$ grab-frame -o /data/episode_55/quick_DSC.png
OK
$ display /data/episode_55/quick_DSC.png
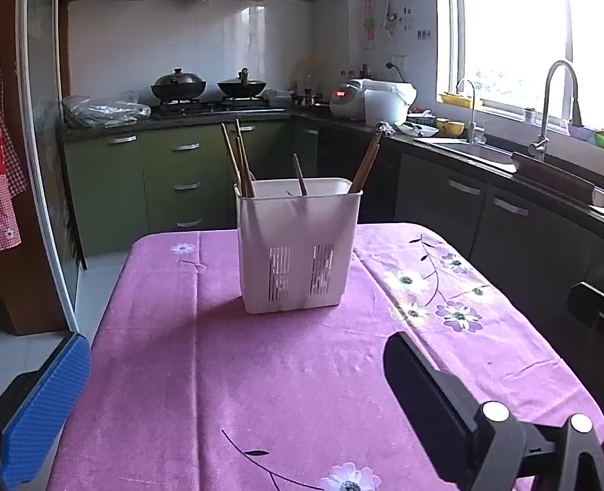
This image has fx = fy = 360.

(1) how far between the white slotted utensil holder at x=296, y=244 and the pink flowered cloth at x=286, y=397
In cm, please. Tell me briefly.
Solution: About 17.6 centimeters apart.
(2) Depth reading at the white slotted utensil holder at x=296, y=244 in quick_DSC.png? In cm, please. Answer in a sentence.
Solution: It's about 42.3 centimeters away.
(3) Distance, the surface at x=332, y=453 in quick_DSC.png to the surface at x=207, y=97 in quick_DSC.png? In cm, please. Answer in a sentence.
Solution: That's roughly 231.2 centimeters.
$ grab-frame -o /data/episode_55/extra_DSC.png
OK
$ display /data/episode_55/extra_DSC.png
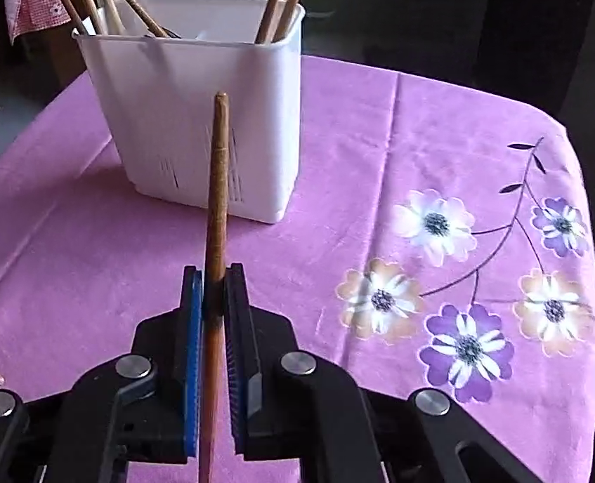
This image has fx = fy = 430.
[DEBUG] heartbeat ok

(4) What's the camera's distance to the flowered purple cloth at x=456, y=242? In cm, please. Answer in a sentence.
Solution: The depth is 33.9 centimeters.
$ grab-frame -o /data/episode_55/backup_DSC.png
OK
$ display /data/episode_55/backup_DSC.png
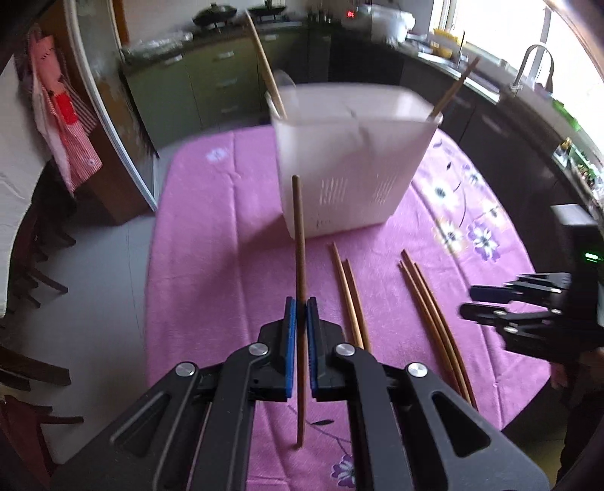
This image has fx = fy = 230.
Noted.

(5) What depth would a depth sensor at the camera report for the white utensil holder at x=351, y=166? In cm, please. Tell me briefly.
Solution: Approximately 18.5 centimeters.
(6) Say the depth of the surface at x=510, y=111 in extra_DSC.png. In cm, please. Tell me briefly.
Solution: Approximately 44.6 centimeters.
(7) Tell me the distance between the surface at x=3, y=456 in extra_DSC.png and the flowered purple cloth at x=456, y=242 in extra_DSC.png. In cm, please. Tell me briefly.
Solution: roughly 33.7 centimeters
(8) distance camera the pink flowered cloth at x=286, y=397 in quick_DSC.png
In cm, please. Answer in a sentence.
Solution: The pink flowered cloth at x=286, y=397 in quick_DSC.png sits about 34.1 centimeters away.
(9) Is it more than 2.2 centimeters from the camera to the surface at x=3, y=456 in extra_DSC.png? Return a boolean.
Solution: True
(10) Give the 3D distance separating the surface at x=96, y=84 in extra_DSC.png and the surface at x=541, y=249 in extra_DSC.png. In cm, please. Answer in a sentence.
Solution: I get 37.9 centimeters.
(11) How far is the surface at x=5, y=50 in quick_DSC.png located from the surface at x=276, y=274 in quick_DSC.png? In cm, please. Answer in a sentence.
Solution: They're about 124.3 centimeters apart.
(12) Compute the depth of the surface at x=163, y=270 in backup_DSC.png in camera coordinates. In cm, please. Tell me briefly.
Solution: Close to 25.4 centimeters.
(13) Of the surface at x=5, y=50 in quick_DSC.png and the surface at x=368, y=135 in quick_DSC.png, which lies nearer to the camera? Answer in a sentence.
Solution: The surface at x=5, y=50 in quick_DSC.png is in front.
